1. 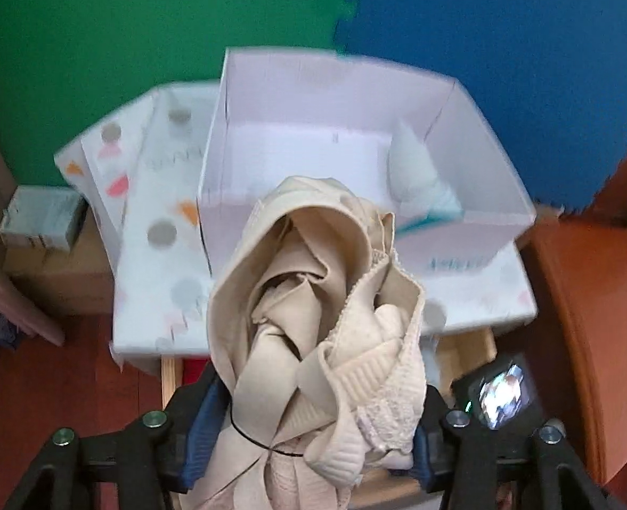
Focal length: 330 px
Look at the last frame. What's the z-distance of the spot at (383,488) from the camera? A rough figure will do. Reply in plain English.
Measured from the camera, the spot at (383,488) is 330mm away.
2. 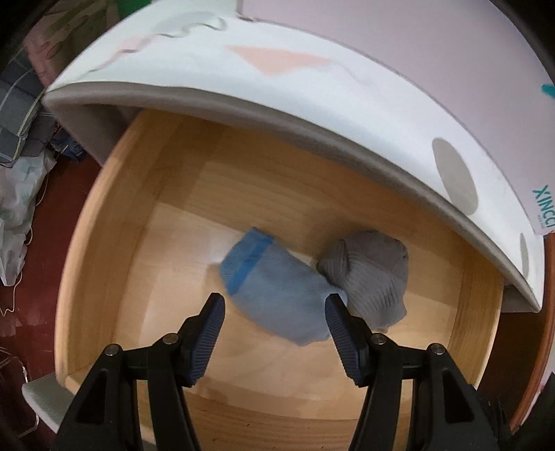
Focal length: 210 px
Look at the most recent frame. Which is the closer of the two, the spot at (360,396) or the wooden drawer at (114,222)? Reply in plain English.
In the comparison between the spot at (360,396) and the wooden drawer at (114,222), the closer to the camera is the wooden drawer at (114,222).
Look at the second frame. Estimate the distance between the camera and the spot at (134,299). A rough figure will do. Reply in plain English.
The photo places the spot at (134,299) at a depth of 157mm.
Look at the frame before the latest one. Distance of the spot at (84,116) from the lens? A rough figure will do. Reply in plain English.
The distance from the camera to the spot at (84,116) is 427mm.
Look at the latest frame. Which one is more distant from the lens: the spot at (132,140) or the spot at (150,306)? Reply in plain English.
Between the spot at (132,140) and the spot at (150,306), the one lying at greater depth is the spot at (150,306).
